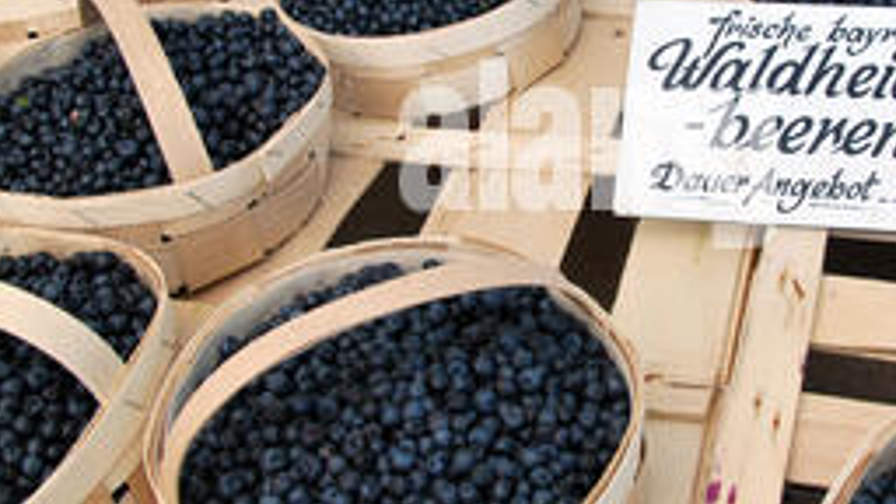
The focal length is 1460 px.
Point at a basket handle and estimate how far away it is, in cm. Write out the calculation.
Location: (327, 330)
Opposite edges: (166, 439), (519, 260)
Size in pixels = √((519 - 166)² + (439 - 260)²) = 396 px
True size ≈ 16.7 cm
Distance = focal length · true size / size in pixels = 1460 · 16.7 / 396 = 61.6 cm
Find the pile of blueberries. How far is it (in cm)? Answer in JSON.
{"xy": [411, 442], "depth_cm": 62.0}
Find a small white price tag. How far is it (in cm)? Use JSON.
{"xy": [838, 117], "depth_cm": 78.9}
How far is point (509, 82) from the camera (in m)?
0.921
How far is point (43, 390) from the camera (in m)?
0.677
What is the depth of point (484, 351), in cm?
66.5
